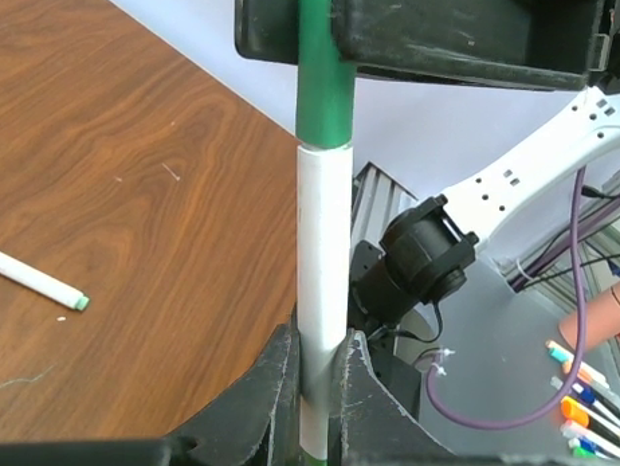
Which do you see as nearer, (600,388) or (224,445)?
(224,445)

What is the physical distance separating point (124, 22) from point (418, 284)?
50.7cm

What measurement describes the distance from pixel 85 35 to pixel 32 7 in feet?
0.183

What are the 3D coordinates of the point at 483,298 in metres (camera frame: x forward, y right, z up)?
(0.741, 0.253, -0.096)

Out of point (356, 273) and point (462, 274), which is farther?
point (356, 273)

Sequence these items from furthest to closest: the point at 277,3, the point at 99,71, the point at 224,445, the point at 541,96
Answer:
the point at 541,96, the point at 99,71, the point at 277,3, the point at 224,445

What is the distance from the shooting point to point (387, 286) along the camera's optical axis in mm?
531

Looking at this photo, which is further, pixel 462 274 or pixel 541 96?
pixel 541 96

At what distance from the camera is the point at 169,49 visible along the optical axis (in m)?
0.712

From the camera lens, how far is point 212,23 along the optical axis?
0.755m

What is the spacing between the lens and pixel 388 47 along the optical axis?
94 millimetres

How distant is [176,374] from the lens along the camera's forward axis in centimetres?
40.6

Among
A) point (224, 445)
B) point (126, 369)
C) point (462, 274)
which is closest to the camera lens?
point (224, 445)

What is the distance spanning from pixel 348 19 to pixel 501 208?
426mm

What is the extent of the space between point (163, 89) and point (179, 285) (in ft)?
0.942

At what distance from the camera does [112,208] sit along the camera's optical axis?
0.478 metres

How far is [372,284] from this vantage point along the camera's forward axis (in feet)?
1.786

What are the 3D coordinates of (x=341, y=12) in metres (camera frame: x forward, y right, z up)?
(0.090, 0.005, 0.037)

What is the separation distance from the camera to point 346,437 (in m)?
0.078

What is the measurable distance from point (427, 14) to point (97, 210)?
16.63 inches

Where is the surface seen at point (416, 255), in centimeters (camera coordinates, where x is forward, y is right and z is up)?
(48.4, 10.0, -2.2)

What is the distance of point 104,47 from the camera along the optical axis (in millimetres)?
630

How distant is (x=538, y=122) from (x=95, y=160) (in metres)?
0.573
